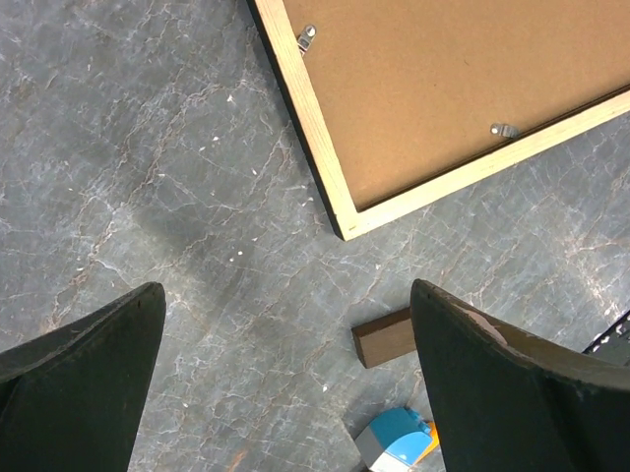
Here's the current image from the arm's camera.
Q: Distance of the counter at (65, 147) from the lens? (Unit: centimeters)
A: 24.3 cm.
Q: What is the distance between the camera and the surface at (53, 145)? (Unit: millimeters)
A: 241 mm.
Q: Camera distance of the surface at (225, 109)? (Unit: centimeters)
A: 26.4 cm.
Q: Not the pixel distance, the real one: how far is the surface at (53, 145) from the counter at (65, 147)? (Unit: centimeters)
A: 0.6 cm.
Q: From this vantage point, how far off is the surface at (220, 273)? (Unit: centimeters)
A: 28.9 cm.
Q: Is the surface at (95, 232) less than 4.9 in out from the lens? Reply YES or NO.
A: NO.
